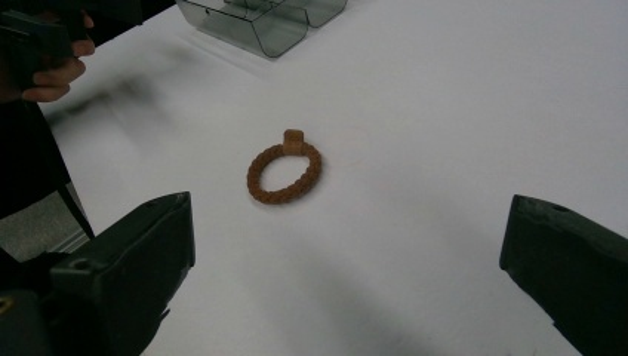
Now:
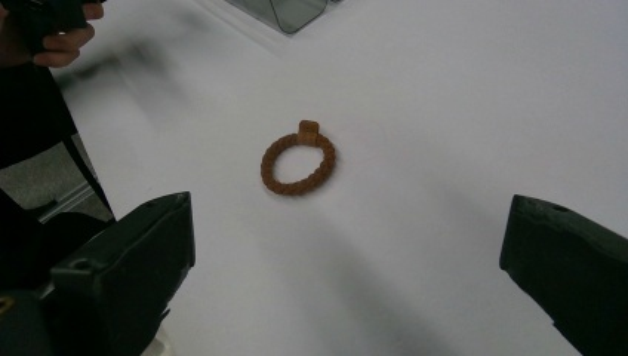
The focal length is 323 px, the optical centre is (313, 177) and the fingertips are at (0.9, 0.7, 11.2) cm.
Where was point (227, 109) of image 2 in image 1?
[213, 128]
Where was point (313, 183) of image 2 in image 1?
[299, 188]
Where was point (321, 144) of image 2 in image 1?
[306, 152]
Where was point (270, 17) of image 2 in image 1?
[255, 45]
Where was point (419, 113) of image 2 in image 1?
[404, 117]
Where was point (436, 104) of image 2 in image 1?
[421, 108]
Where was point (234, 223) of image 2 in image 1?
[220, 235]
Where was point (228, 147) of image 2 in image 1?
[214, 163]
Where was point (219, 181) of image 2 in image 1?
[205, 196]
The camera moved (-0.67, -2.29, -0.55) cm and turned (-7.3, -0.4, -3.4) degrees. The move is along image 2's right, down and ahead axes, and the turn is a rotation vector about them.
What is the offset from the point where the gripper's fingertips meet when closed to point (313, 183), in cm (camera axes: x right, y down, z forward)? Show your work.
Match in image 1: (299, 188)
Lens distortion: small
With the camera's turn undone = (299, 188) rotated by (7.3, 0.4, 3.4) degrees = (302, 146)
Parallax in y = 146 - 183 = -37 px
Pixels from centre = 146 - 177 = -31 px
Depth = (focal length * move down - pixels from centre * move ahead) / parallax = (323 * (-2.29) - (-31) * (-0.55)) / (-37) = (-739.67 - 17.05) / (-37) = -756.72 / (-37) = 20.5 cm
Right of the camera = (x - centre x) * depth / focal length = (313 - 313) * 20.5 / 323 = 0.0 cm
Down from the camera = (y - centre y) * depth / focal length = (183 - 177) * 20.5 / 323 = 0.4 cm
Offset = (right, down, depth) - fingertips = (0.0, 0.4, 20.5) - (0.9, 0.7, 11.2) = (-0.9, -0.3, 9.3) cm
Would closing now pinch that exact spot? no
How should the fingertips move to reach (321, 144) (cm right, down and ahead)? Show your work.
Match in image 1: (306, 152)
Lens distortion: small
With the camera's turn undone = (306, 152) rotated by (7.3, 0.4, 3.4) degrees = (311, 110)
Parallax in y = 110 - 144 = -34 px
Pixels from centre = 110 - 177 = -67 px
Depth = (focal length * move down - pixels from centre * move ahead) / parallax = (323 * (-2.29) - (-67) * (-0.55)) / (-34) = (-739.67 - 36.85) / (-34) = -776.52 / (-34) = 22.8 cm
Right of the camera = (x - centre x) * depth / focal length = (321 - 313) * 22.8 / 323 = 0.6 cm
Down from the camera = (y - centre y) * depth / focal length = (144 - 177) * 22.8 / 323 = -2.3 cm
Offset = (right, down, depth) - fingertips = (0.6, -2.3, 22.8) - (0.9, 0.7, 11.2) = (-0.3, -3.0, 11.6) cm
Would closing now pinch that exact spot? no
